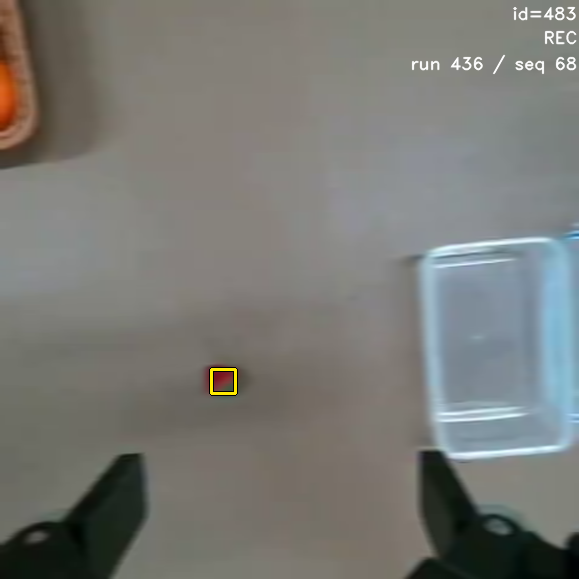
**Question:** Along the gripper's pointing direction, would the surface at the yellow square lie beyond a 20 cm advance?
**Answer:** yes

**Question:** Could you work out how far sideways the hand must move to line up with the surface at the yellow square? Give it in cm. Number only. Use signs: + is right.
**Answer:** -8.4

